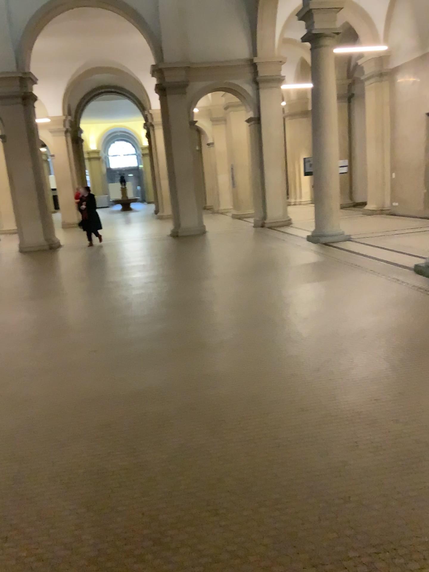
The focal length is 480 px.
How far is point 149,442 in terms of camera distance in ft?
9.56

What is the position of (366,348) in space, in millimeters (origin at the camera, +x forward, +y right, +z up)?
(4133, 1326, -597)

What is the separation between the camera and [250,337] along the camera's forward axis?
4637 mm

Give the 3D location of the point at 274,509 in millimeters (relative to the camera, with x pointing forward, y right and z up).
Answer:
(2238, 288, -1079)

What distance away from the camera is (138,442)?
115 inches

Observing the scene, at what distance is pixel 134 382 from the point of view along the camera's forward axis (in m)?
3.83

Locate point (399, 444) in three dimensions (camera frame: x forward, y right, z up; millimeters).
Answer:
(2680, 1048, -928)

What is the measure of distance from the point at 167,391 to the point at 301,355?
1229 millimetres

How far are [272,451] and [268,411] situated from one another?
49cm

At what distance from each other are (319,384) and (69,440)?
1.79 metres

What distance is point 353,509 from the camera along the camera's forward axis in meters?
2.19

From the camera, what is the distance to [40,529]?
2.24 m

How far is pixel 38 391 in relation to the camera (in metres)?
3.81

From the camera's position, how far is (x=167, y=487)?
97.1 inches

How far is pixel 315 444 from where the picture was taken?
2740 mm

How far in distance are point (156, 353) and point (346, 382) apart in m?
1.75

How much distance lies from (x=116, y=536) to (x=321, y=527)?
0.92 meters
